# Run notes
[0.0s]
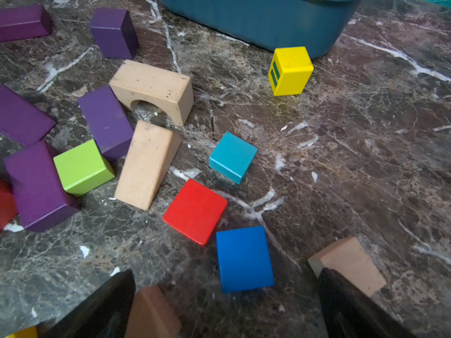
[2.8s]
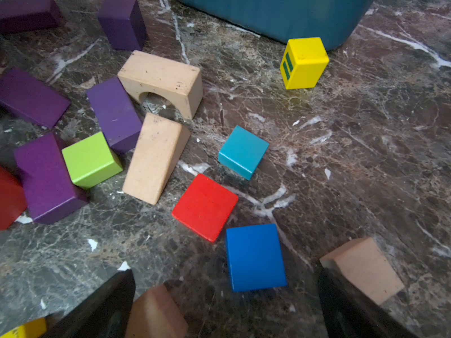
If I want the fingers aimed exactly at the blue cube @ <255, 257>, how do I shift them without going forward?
1.7 cm to the right; 0.4 cm up
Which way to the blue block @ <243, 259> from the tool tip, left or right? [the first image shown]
right
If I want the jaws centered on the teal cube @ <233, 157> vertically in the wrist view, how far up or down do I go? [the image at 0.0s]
3.2 cm up
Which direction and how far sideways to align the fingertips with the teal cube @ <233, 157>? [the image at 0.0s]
0.7 cm to the right
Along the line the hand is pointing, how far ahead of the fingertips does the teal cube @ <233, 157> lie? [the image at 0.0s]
roughly 7.6 cm
